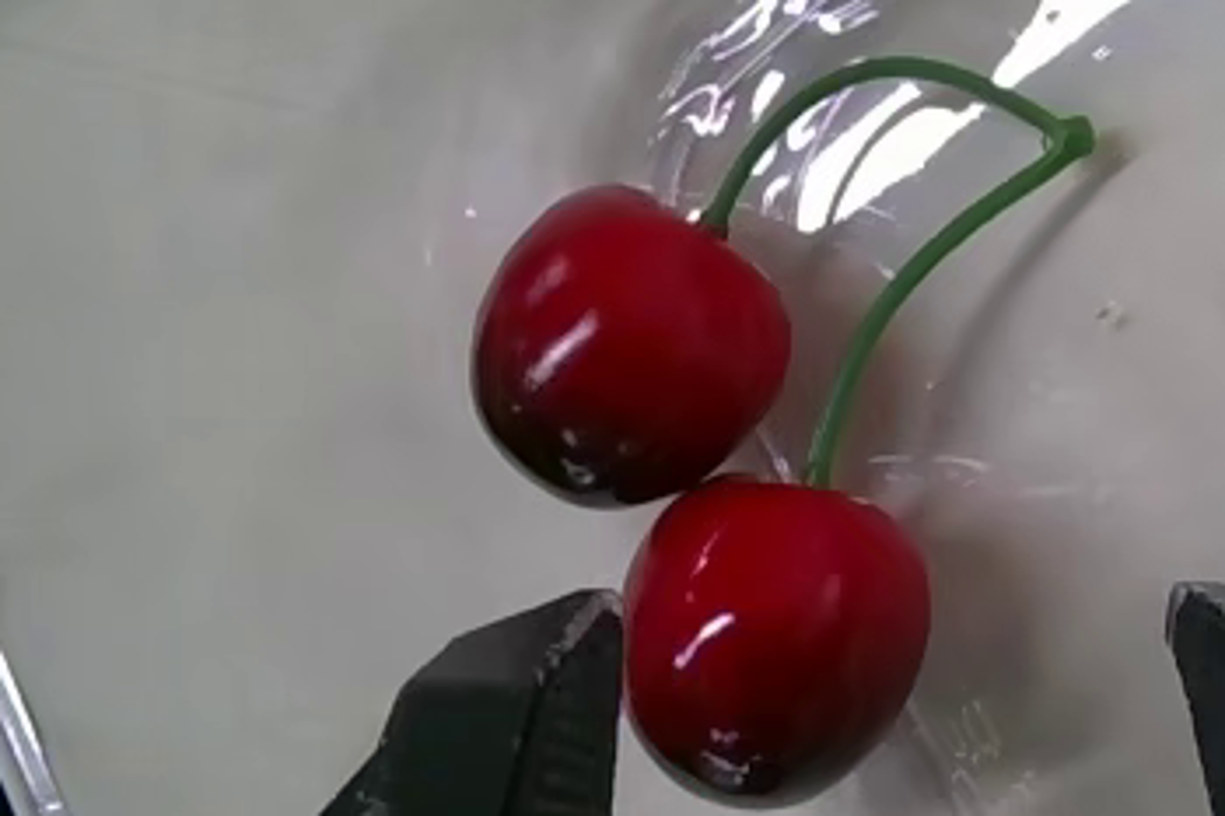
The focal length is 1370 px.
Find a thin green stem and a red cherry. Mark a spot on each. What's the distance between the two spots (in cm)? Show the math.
Thin green stem: at (1076, 134), depth ≈ 12.2 cm
Red cherry: at (631, 341), depth ≈ 11.6 cm
Difference in the image plane ≈ 4.3 cm
Depth difference = 12.2 - 11.6 = 0.6 cm
Distance = √(difference in the image plane² + depth difference²) = √(4.3² + 0.6²) = 4.3 cm
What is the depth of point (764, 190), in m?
0.137
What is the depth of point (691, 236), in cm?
12.1
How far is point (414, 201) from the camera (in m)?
0.157
